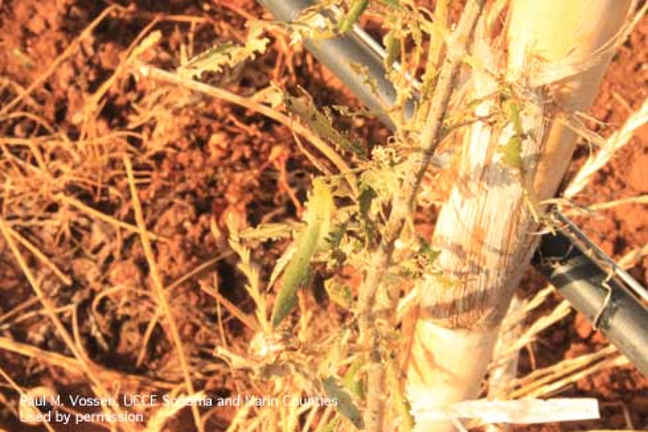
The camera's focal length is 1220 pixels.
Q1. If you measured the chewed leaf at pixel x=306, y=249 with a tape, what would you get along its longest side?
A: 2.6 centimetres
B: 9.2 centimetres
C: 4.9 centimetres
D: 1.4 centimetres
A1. C: 4.9 centimetres

